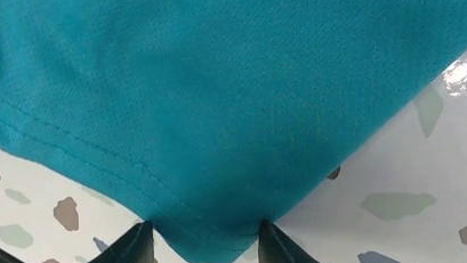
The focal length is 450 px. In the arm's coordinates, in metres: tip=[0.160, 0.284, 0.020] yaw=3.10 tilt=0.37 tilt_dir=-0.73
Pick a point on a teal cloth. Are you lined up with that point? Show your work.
Teal cloth: pixel (234, 33)
Going straight down, the gripper lands at: (207, 224)
Error right in the image ≈ 0.007 m
Error up in the image ≈ 0.065 m
Image right, in the arm's axes = (cos(yaw), sin(yaw)) = (cos(3.10), sin(3.10)) = (-0.999, 0.042)
Image up, in the arm's axes = (-sin(yaw), cos(yaw)) = (-0.042, -0.999)
Move = error right · image right + error up · image up = 0.007 · (-0.999, 0.042) + 0.065 · (-0.042, -0.999) = (-0.010, -0.065) m
New position = tip + move = (0.160, 0.284) + (-0.010, -0.065) = (0.150, 0.219) m
Distance to move = √((-0.010)² + (-0.065)²) = 0.066 m
Lined up (within 0.02 m)? 0.066 ≥ 0.02, so no
